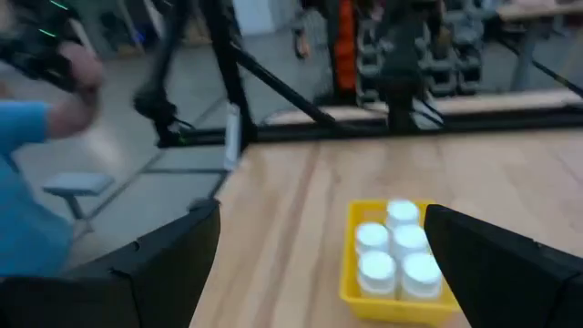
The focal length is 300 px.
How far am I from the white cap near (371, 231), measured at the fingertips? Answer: 25.1 centimetres from the fingertips.
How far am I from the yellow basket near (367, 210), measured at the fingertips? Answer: 31.4 centimetres from the fingertips.
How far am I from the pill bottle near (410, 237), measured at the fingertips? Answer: 25.4 centimetres from the fingertips.
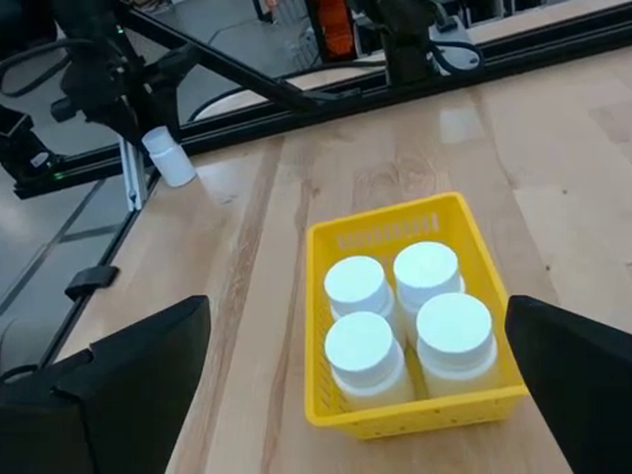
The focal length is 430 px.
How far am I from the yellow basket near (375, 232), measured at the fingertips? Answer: 20.5 centimetres from the fingertips.
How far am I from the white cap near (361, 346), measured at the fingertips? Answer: 11.0 centimetres from the fingertips.
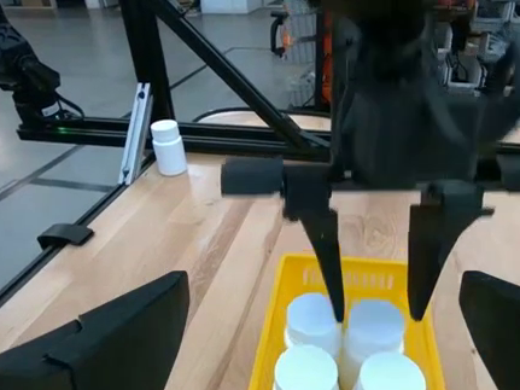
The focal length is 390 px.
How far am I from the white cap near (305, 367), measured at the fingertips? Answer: 13.0 centimetres from the fingertips.
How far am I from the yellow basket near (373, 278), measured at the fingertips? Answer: 22.1 centimetres from the fingertips.
